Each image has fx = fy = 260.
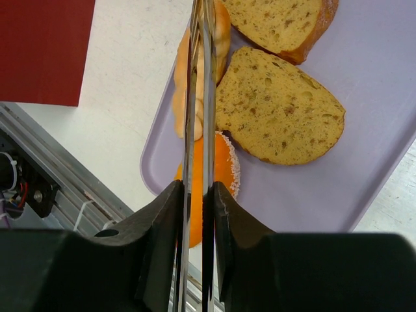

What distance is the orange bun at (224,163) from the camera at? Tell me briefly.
0.216 m from the camera.
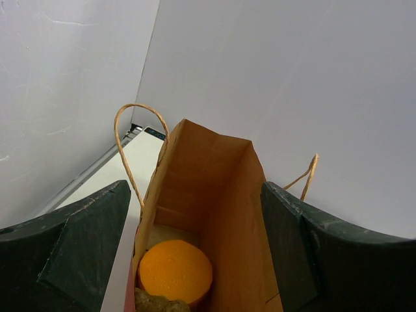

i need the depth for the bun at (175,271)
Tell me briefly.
Estimated at 0.387 m.
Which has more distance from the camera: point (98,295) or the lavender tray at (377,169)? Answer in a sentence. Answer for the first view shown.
The lavender tray at (377,169) lies farther out.
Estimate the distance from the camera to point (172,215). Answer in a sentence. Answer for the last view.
It's 0.518 m away.
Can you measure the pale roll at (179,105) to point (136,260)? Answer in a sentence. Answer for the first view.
I get 0.187 m.
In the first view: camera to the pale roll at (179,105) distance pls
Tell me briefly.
0.232 m.
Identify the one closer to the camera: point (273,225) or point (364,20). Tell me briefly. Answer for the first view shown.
point (364,20)
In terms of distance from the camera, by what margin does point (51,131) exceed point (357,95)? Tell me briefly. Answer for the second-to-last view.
by 0.189 m
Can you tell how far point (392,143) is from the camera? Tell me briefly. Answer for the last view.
0.682 m, roughly.
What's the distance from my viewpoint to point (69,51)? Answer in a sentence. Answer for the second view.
That's 0.403 m.
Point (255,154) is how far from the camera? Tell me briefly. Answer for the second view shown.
Roughly 0.383 m.
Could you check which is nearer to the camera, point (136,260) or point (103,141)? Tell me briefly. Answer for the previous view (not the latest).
Looks like point (136,260).
